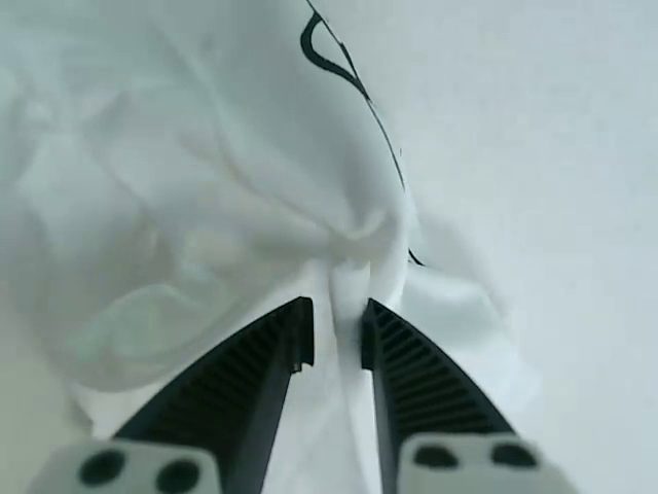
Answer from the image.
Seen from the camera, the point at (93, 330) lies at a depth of 15.5 centimeters.
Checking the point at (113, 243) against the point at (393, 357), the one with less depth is the point at (393, 357).
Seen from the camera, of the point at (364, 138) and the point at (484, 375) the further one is the point at (484, 375).
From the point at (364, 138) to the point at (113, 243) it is 8.9 centimeters.
